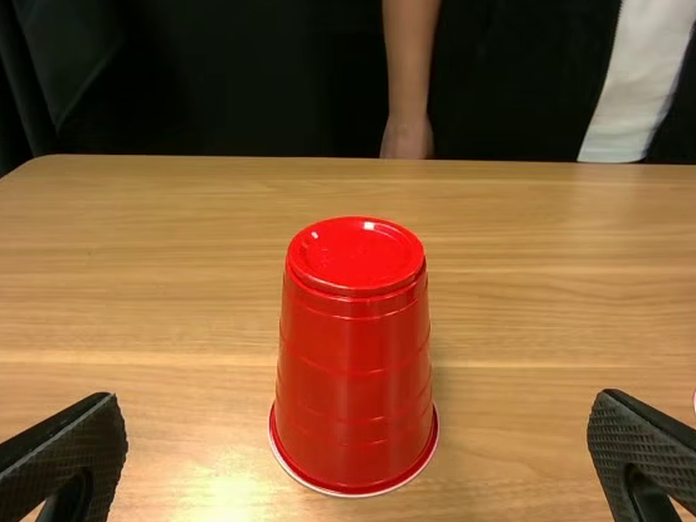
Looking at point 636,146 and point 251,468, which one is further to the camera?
point 636,146

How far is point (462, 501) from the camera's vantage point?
0.240 m

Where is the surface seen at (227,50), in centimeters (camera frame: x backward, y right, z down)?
(-61.1, -15.1, -26.4)

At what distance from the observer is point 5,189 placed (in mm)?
532

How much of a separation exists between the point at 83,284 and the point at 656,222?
526 millimetres

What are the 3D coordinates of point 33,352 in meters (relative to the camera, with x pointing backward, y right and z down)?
(-0.323, -0.207, 0.060)

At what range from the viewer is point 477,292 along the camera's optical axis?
383mm

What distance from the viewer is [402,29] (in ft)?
1.909

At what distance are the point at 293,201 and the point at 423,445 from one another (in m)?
0.313

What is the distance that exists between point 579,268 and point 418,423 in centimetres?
24.4

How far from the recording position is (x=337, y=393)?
0.711 ft

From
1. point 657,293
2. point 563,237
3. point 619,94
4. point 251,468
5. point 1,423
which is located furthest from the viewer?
point 619,94

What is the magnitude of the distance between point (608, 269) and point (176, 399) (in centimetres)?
34.9

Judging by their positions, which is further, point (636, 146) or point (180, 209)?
point (636, 146)

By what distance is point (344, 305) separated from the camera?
0.652 feet

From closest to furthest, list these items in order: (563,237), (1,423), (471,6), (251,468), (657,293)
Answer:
(251,468)
(1,423)
(657,293)
(563,237)
(471,6)

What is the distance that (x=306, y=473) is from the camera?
0.810ft

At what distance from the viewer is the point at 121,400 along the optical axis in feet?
0.953

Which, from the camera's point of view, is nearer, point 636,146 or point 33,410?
point 33,410

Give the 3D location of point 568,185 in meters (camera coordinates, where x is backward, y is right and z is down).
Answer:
(-0.553, 0.250, -0.086)

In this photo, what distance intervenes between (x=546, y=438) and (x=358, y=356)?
0.135 metres

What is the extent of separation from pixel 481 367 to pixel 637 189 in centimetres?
36.3

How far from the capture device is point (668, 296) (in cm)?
38.0
